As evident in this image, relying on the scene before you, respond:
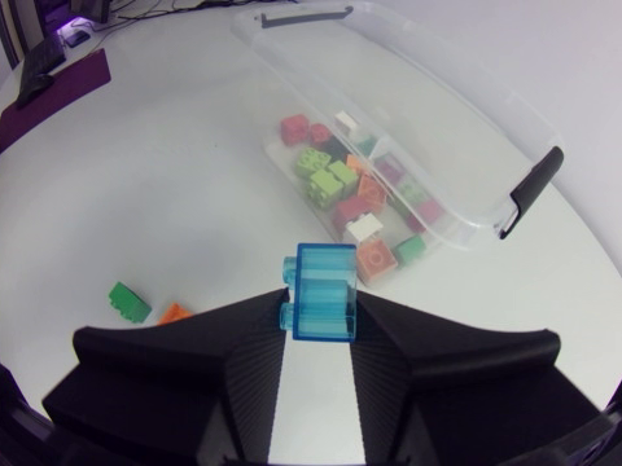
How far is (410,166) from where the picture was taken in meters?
0.131

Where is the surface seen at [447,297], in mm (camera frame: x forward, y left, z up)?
(288, -146, -70)

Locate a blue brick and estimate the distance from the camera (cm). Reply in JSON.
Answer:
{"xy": [322, 293], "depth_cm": 9.4}

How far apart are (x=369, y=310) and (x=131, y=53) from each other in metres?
0.740

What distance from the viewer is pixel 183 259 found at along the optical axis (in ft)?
0.925

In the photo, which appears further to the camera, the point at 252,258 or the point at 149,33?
the point at 149,33

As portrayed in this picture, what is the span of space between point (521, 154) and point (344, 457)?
0.318 m

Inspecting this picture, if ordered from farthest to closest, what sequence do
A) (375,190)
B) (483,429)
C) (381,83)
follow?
(381,83) → (375,190) → (483,429)

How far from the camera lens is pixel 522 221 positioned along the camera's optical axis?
352mm

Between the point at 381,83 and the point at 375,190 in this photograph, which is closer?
the point at 375,190

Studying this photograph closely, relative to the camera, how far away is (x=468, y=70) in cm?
22.7

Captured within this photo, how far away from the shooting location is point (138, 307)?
0.746ft

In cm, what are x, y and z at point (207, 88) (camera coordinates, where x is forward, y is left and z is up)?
(42.7, 17.4, 23.7)

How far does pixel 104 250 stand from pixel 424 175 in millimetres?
325

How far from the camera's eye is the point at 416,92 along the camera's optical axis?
287 mm

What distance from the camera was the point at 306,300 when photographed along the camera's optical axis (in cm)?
9.4

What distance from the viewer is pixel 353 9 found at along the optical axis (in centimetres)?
27.1

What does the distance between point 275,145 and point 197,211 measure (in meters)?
0.114
